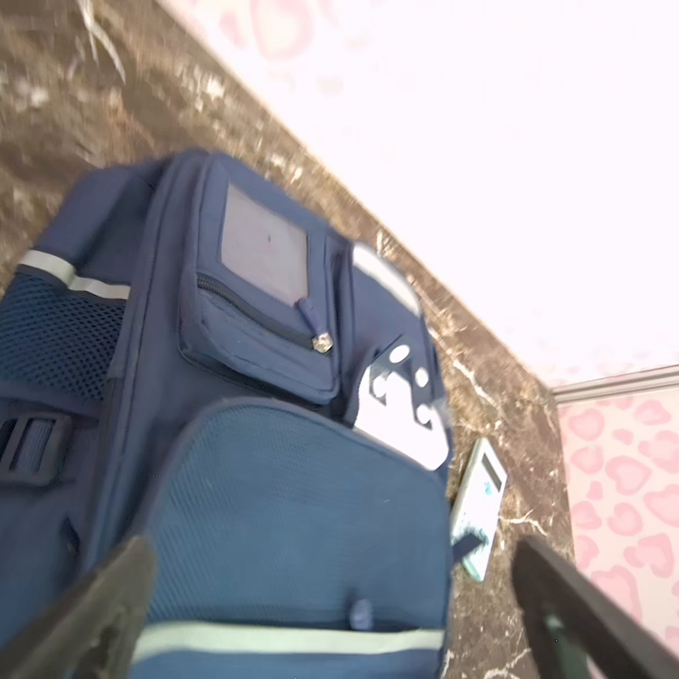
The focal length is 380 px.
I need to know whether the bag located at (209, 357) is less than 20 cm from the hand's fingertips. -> Yes
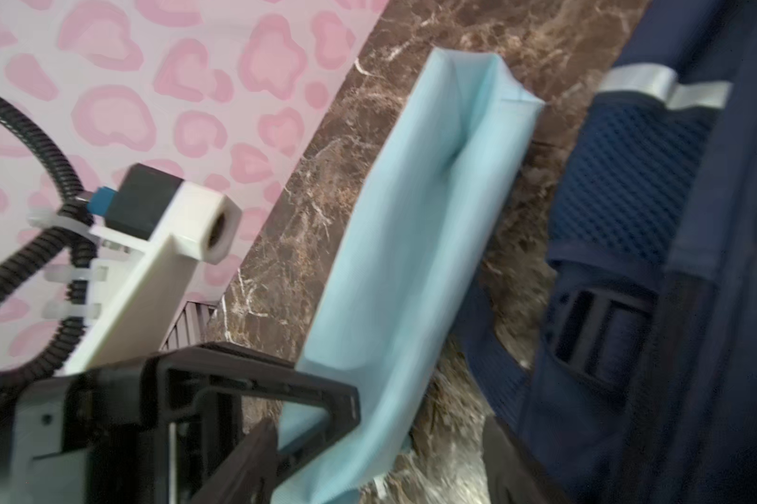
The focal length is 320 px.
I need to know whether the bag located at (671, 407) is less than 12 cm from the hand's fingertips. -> Yes
